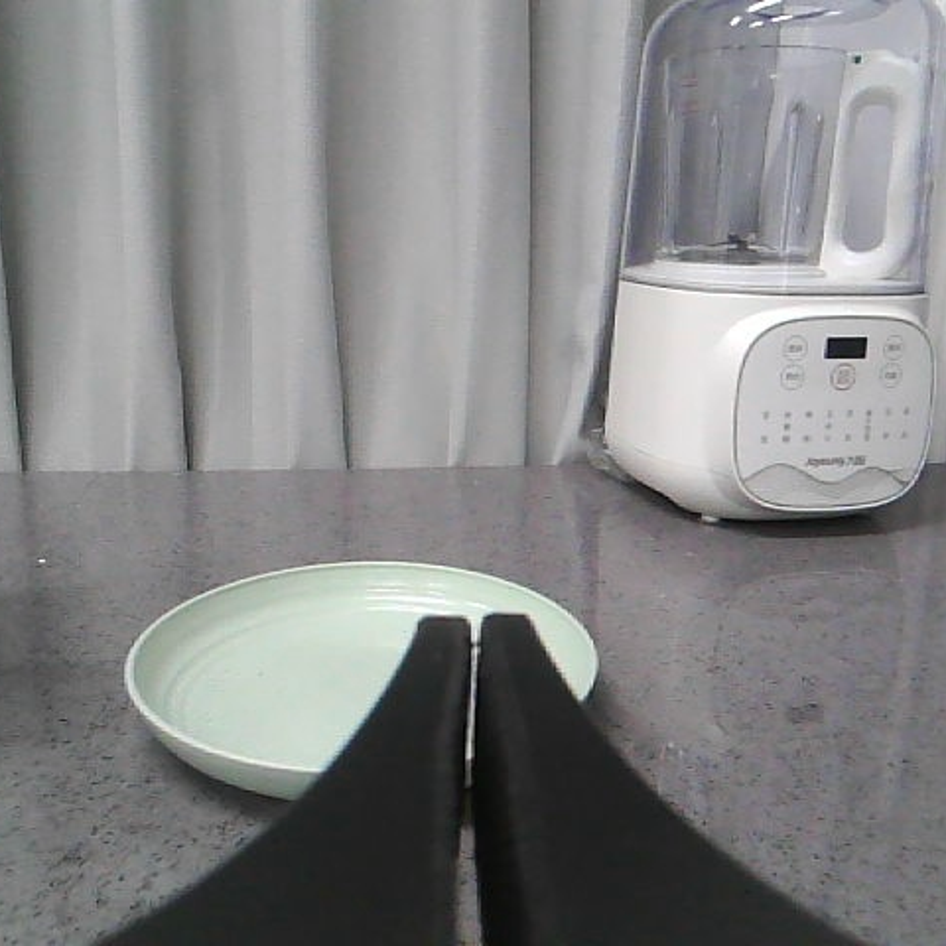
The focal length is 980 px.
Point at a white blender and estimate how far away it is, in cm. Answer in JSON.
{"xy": [773, 365], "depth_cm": 64.5}
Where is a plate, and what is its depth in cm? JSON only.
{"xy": [255, 678], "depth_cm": 44.1}
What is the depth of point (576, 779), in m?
0.080
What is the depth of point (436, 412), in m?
0.843
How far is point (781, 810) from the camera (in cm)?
37.1
